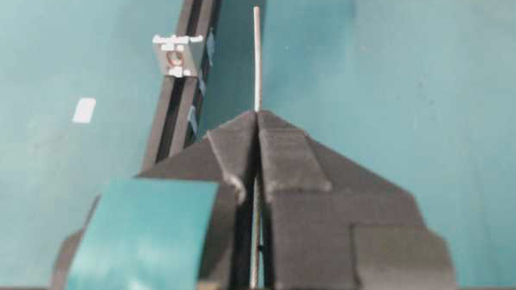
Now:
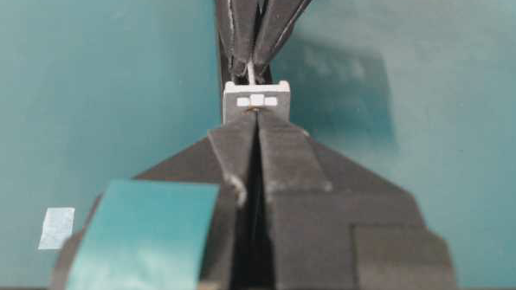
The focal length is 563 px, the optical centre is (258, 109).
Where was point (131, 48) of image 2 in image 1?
[149, 2]
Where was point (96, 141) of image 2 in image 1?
[115, 62]
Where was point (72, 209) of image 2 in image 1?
[94, 101]
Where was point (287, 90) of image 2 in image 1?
[188, 41]
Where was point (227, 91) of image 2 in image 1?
[154, 40]
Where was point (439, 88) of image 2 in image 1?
[351, 40]
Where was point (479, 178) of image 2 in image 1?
[349, 104]
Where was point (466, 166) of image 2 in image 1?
[344, 95]
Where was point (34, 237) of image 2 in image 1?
[70, 114]
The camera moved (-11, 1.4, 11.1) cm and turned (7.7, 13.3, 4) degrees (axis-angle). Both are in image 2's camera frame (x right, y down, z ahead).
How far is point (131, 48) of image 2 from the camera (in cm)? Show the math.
In image 1: (149, 2)
Lens distortion: small
With the camera's turn undone = (149, 2) rotated by (-7.7, -13.3, -4) degrees = (2, 87)
Disparity in x = 2 - 131 = -129 px
Pixels from centre = 2 - 258 = -256 px
Depth = (focal length * move right - pixels from centre * move ahead) / disparity = (563 * (-11) - (-256) * 11.1) / (-129) = (-6193 - (-2841.6)) / (-129) = -3351.4 / (-129) = 26.0 cm
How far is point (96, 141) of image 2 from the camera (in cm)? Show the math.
In image 1: (115, 62)
Lens distortion: small
With the camera's turn undone = (115, 62) rotated by (-7.7, -13.3, -4) degrees = (-36, 153)
Disparity in x = -36 - 96 = -132 px
Pixels from centre = -36 - 258 = -294 px
Depth = (focal length * move right - pixels from centre * move ahead) / disparity = (563 * (-11) - (-294) * 11.1) / (-132) = (-6193 - (-3263.4)) / (-132) = -2929.6 / (-132) = 22.2 cm
